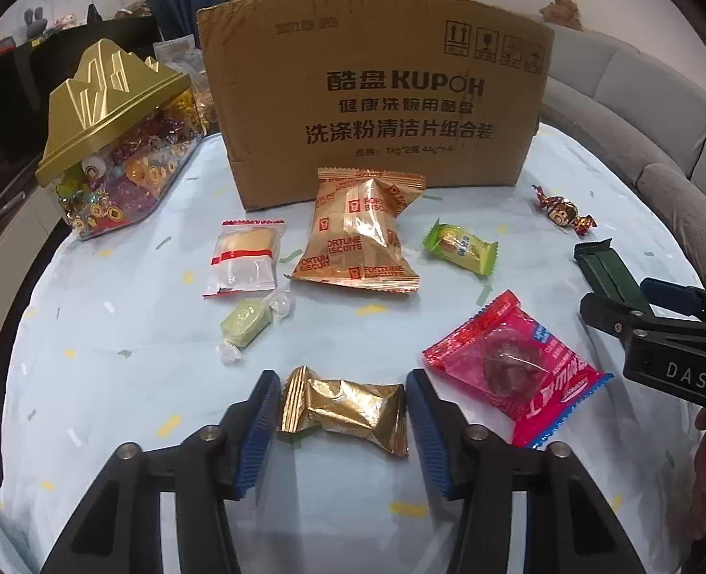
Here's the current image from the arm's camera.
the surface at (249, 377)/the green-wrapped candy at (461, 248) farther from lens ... the green-wrapped candy at (461, 248)
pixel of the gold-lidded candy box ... (115, 142)
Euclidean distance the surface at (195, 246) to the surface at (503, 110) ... 240 millimetres
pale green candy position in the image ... (245, 322)
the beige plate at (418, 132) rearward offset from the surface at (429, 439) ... can't see any beige plate
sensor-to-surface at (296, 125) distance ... 159 millimetres
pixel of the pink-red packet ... (514, 364)
